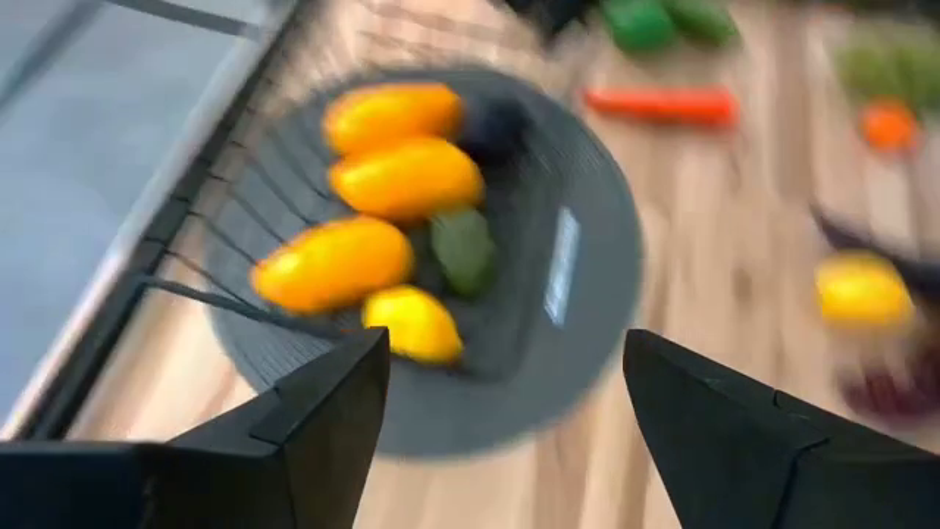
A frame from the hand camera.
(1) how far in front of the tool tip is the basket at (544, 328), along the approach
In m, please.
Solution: 0.240 metres more.
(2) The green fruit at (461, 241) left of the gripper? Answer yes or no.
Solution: Yes.
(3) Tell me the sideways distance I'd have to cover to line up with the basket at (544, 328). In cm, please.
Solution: 4.5 centimetres right.
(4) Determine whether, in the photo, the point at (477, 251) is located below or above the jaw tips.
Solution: The point at (477, 251) appears above the jaw tips in the photo.
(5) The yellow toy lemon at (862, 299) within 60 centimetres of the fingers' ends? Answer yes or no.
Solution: Yes.
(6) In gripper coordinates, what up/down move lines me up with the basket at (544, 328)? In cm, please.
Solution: It's 11.6 centimetres down in the gripper's frame.
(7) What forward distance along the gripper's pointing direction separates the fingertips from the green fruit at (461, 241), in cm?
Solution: About 24.1 centimetres.
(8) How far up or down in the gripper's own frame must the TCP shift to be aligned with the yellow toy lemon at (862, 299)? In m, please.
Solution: Move the gripper 0.090 metres down.
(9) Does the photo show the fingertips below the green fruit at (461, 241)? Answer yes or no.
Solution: Yes.
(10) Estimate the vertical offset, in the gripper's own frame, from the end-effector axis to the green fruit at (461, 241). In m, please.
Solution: You'd move 0.046 metres down.
